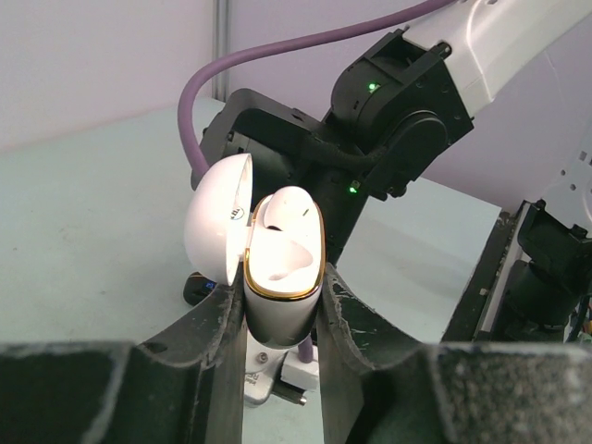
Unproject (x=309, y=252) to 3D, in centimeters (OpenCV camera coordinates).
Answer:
(0.4, 0.9, 11.1)

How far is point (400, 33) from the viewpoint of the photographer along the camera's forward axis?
25.2 cm

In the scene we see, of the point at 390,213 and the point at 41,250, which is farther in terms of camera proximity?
the point at 390,213

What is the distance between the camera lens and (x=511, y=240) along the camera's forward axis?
62.2 centimetres

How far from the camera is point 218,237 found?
0.10 metres

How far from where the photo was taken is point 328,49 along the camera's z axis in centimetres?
80.3

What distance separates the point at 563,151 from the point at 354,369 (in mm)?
754

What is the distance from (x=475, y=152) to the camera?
731 millimetres

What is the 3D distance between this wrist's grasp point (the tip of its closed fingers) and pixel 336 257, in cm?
14.1

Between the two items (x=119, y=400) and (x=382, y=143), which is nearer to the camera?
(x=119, y=400)

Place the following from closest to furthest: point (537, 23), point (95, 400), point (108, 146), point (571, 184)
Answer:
point (95, 400), point (537, 23), point (571, 184), point (108, 146)

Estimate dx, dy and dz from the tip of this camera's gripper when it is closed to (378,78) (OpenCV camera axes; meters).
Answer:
(0.054, -0.106, 0.094)

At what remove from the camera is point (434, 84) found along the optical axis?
225mm

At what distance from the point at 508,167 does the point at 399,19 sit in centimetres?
54.7

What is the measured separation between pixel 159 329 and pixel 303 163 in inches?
9.89

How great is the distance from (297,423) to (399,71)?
287mm

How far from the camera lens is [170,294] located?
0.44 metres

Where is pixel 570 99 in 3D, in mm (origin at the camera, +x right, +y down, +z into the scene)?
(430, -192, 622)

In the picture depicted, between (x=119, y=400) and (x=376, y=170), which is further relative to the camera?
(x=376, y=170)

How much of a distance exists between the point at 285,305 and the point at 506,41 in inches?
8.46

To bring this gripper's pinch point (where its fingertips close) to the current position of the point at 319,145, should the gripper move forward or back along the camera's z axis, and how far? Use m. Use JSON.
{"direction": "forward", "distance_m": 0.089}

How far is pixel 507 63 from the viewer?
0.23 m

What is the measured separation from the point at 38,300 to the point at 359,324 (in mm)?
430

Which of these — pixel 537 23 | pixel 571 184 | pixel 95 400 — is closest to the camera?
pixel 95 400

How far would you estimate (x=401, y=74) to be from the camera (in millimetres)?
231

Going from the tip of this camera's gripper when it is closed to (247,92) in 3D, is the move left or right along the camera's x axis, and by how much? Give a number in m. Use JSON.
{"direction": "left", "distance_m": 0.026}

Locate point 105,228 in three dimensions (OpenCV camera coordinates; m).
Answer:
(-0.247, 0.009, 0.511)
